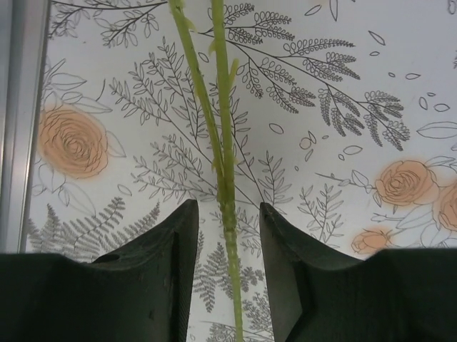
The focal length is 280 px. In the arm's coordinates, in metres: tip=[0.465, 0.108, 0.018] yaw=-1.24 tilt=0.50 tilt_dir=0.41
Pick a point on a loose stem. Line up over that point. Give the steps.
Loose stem: at (227, 178)
Spot straight below the gripper: (228, 199)
Offset right in the image: about -0.001 m
Offset up in the image: about 0.013 m
Image right, in the arm's axes = (cos(yaw), sin(yaw)) = (cos(-1.24), sin(-1.24)) = (0.325, -0.946)
Image up, in the arm's axes = (-sin(yaw), cos(yaw)) = (0.946, 0.325)
Move = offset right * image right + offset up * image up = -0.001 * (0.325, -0.946) + 0.013 * (0.946, 0.325) = (0.012, 0.005) m
New position = tip + move = (0.465, 0.108) + (0.012, 0.005) = (0.477, 0.113) m
Distance to move = sqrt(0.012^2 + 0.005^2) = 0.013 m
Lined up to begin with (within 0.02 m)? 0.013 < 0.02, so yes
